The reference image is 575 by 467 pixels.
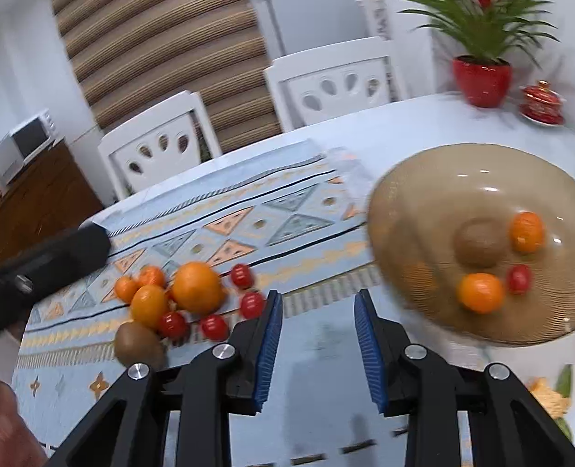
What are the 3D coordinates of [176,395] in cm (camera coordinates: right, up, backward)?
(-3.2, -4.5, -6.7)

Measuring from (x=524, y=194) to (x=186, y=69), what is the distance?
1865 millimetres

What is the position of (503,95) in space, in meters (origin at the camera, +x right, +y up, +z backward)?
(0.492, 0.322, -0.464)

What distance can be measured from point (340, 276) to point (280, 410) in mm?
151

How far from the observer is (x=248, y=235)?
0.390 m

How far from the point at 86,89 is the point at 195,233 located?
1.882m

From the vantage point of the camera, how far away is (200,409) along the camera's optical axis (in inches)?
2.28

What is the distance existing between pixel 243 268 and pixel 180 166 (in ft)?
1.936

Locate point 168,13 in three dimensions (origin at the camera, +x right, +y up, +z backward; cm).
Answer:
(-77.8, 133.9, -126.1)

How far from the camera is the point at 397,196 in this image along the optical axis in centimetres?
30.7

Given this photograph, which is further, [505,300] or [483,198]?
[483,198]

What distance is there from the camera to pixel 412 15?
545 millimetres

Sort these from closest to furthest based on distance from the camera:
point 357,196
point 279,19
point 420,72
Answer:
point 357,196 < point 420,72 < point 279,19

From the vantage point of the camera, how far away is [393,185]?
1.001 feet

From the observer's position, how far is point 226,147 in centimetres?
190.2

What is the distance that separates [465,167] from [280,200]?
265 mm

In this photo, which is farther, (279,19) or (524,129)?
(279,19)

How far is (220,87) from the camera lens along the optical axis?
1.643m

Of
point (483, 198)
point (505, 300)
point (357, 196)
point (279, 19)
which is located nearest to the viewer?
point (505, 300)

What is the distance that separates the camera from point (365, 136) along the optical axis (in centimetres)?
53.2

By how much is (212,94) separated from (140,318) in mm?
1723

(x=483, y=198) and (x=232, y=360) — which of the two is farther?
(x=483, y=198)

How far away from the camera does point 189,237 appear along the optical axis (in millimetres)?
431
